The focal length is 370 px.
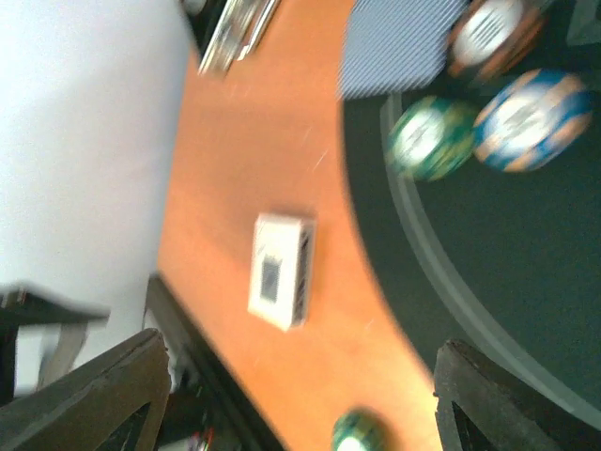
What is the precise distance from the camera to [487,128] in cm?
18.2

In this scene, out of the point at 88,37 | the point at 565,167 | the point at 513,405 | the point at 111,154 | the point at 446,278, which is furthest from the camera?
the point at 111,154

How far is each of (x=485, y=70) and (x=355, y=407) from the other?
0.235 m

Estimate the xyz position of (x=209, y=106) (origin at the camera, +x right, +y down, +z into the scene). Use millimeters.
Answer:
(-122, -158, 490)

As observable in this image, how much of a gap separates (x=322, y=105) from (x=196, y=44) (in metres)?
0.232

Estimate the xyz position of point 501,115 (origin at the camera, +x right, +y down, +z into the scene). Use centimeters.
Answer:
(9.8, -5.3, 17.7)

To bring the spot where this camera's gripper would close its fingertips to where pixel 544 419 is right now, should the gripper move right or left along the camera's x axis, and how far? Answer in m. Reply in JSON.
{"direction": "right", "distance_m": 0.037}

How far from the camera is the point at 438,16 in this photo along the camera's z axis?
214 millimetres

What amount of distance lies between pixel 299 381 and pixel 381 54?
270 millimetres

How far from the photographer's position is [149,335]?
82 mm

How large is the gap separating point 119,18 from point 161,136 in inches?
7.06

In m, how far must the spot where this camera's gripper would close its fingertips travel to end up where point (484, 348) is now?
0.137

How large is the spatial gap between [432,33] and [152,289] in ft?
2.005

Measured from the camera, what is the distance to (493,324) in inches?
7.55

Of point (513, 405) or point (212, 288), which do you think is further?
point (212, 288)

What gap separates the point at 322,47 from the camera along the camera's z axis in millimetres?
312

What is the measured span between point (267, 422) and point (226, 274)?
0.164m

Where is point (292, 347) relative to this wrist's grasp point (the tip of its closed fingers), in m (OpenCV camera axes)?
(-0.009, 0.076, 0.235)

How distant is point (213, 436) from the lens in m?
0.435

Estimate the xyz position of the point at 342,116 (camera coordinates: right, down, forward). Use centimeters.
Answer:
(3.2, -8.5, 28.9)

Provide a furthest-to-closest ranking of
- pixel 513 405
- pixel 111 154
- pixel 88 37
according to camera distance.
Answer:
pixel 111 154 → pixel 88 37 → pixel 513 405

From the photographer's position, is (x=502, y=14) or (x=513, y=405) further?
(x=502, y=14)

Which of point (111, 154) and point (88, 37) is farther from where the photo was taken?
point (111, 154)

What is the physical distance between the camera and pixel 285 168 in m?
0.347

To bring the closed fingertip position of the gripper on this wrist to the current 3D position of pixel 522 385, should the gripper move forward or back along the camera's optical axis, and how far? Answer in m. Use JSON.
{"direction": "back", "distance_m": 0.028}

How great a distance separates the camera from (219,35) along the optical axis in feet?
1.333

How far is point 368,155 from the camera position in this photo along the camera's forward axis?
264 mm
